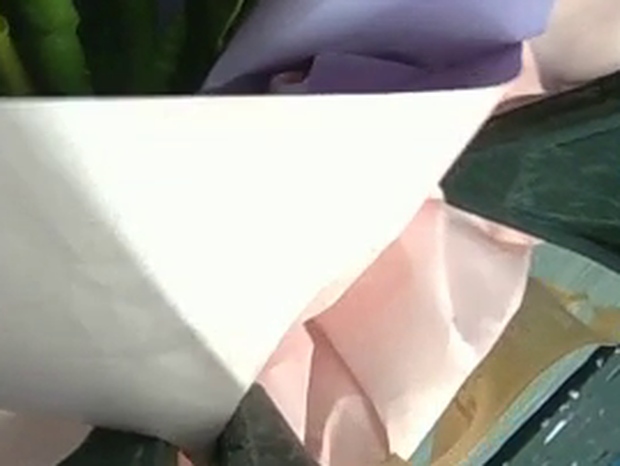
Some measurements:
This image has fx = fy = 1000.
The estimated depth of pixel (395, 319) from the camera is 17.4 centimetres.
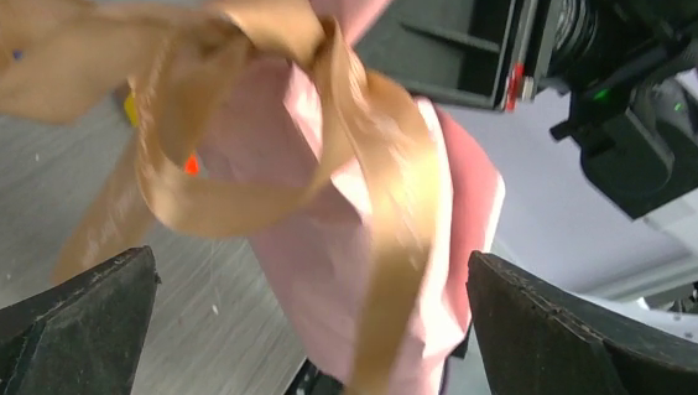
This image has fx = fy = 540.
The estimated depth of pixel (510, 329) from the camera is 12.0 centimetres.
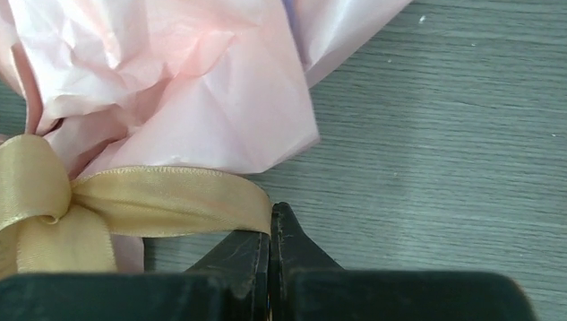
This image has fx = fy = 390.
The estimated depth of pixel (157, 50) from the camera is 12.9 centimetres.
